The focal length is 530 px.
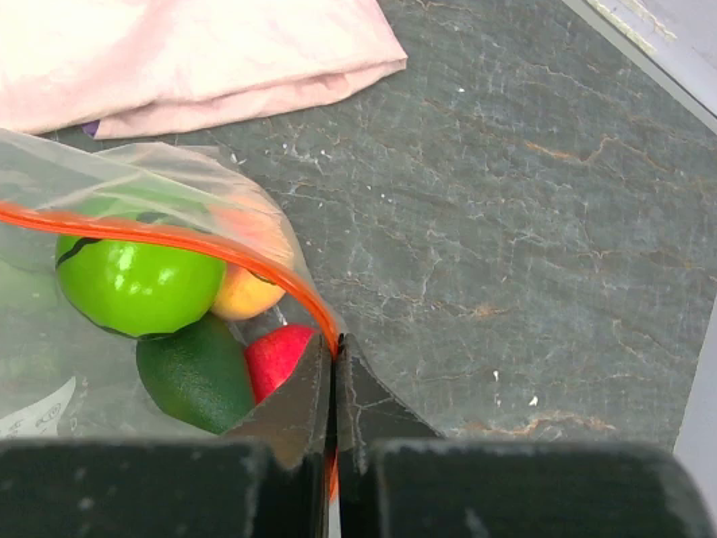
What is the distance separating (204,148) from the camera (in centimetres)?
38.4

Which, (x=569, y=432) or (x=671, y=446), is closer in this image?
(x=569, y=432)

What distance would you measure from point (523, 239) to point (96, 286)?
37.1cm

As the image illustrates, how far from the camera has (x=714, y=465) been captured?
526mm

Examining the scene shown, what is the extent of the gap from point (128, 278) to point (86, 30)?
211mm

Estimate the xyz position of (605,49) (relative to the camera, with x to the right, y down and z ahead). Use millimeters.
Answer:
(259, -230, 561)

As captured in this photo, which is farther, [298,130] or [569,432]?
[569,432]

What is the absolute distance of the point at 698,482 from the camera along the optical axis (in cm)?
53.0

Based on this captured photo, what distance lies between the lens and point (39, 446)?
0.033 metres

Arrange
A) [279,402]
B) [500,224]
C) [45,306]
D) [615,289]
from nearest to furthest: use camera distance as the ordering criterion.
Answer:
[279,402] → [45,306] → [500,224] → [615,289]

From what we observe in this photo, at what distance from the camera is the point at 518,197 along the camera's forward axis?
19.42 inches

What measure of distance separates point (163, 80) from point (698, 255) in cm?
56.3

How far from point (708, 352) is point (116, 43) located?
0.632 meters

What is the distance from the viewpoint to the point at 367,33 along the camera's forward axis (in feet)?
1.382

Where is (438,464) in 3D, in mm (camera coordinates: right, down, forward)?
(5, 12, 33)

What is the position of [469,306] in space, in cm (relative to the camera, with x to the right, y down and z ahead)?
(9.6, 3.3, 45.9)

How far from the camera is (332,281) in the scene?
41.3 cm

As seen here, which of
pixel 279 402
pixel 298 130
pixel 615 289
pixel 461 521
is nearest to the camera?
pixel 461 521

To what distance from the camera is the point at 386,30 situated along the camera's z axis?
43.2 cm

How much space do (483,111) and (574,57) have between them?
13.7 centimetres

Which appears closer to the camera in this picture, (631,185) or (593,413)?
(593,413)

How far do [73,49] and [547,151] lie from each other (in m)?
0.410

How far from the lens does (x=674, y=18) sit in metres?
0.570
